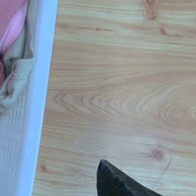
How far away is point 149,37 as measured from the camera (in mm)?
409

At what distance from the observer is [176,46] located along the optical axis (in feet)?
1.366

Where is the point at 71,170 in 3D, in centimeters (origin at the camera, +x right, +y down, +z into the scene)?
(-3.0, 8.2, 37.6)

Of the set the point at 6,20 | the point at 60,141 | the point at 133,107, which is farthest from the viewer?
the point at 133,107

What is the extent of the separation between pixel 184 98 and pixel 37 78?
20.9 centimetres

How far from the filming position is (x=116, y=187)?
11.6 cm

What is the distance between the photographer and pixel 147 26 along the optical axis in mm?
409

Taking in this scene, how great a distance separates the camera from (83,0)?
0.392 metres

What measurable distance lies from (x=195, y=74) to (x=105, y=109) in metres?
0.113

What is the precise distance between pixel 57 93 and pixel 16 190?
14.5 cm

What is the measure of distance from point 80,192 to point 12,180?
0.402ft

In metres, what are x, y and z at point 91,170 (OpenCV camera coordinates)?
(-0.008, 0.082, 0.382)

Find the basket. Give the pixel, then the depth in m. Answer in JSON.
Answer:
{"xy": [1, 190], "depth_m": 0.289}

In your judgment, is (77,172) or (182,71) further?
(182,71)

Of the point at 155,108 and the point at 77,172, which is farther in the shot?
the point at 155,108

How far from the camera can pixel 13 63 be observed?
0.892 ft

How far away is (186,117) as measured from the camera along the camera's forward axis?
0.414 metres

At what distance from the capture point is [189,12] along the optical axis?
0.423m
